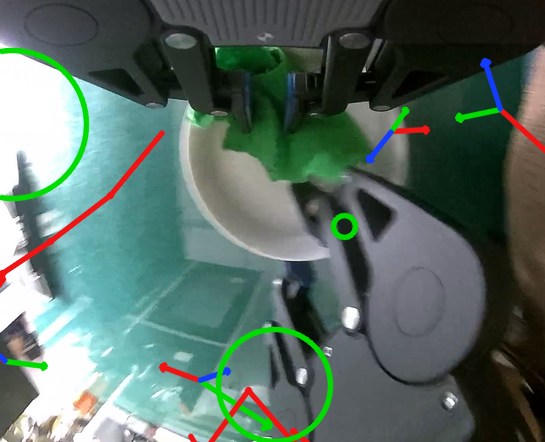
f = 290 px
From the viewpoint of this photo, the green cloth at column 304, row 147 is 12.6 cm away.
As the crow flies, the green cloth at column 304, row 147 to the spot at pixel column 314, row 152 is 0.5 cm.
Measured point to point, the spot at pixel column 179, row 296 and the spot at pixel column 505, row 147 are 32.9 cm apart.
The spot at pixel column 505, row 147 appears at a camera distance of 17.0 cm.
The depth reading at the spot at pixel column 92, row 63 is 5.4 cm.
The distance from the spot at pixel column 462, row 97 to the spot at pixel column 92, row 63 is 22.1 cm.
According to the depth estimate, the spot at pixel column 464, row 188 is 19.0 cm from the camera.
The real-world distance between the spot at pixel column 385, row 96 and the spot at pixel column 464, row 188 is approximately 16.0 cm.
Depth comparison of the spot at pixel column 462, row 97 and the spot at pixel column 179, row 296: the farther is the spot at pixel column 179, row 296.
